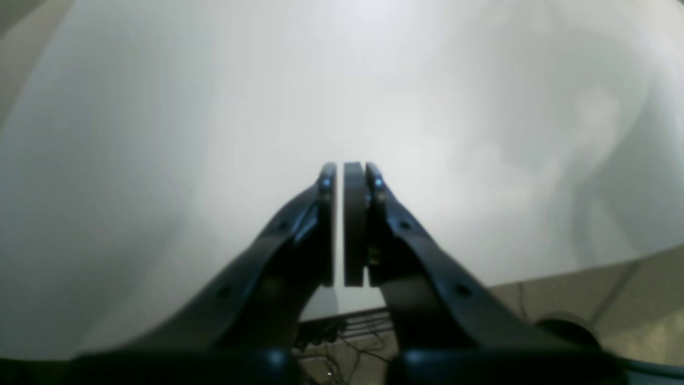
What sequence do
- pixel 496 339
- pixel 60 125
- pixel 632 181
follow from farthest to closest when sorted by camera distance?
pixel 60 125 > pixel 632 181 > pixel 496 339

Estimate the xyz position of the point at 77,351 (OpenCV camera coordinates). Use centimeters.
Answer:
(-19.1, 11.0, 20.1)

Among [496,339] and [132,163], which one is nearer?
[496,339]

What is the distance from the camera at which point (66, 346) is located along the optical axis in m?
0.20

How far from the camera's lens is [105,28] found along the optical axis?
0.29 meters

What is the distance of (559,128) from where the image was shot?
0.20 metres

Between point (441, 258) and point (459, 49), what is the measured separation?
0.713 ft

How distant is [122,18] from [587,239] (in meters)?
0.45

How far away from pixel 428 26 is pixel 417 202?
15.2cm

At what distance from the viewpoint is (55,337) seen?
0.21m

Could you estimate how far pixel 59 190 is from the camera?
0.790 feet

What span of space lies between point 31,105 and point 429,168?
37.5 cm

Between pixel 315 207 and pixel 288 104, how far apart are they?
16.9 centimetres

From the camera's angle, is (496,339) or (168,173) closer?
(496,339)

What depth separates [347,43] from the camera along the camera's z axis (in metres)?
0.24

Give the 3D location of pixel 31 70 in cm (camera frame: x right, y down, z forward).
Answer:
(-32.1, -12.7, 28.7)

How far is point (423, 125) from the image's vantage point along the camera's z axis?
217mm

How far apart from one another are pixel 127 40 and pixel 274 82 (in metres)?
0.17

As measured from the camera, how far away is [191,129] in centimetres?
24.1

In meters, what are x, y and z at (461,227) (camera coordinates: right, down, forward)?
(0.076, 0.021, 0.194)

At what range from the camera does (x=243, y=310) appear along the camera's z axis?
0.06 meters

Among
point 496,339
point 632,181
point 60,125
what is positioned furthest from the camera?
point 60,125
